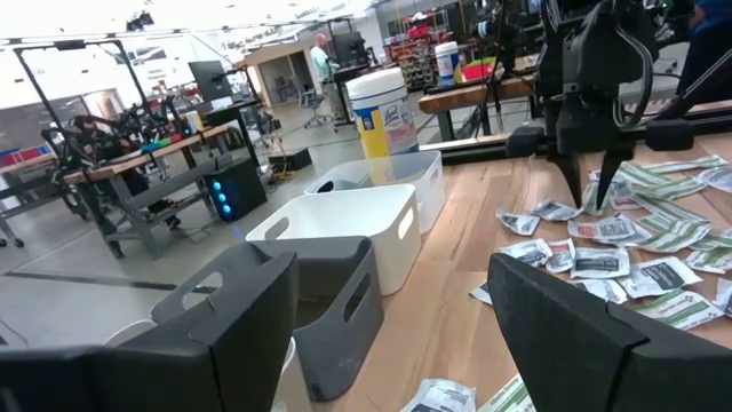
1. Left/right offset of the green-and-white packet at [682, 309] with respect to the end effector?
right: 240 millimeters
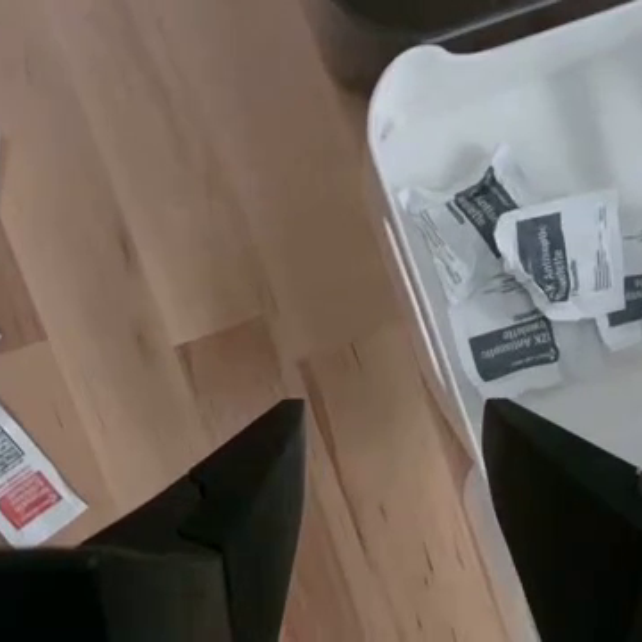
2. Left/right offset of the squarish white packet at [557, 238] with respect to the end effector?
right: 70 millimeters
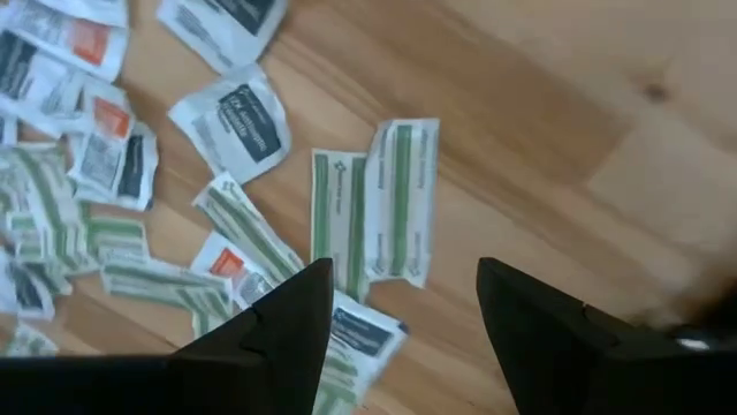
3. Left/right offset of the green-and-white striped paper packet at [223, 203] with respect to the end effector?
left: 92 millimeters
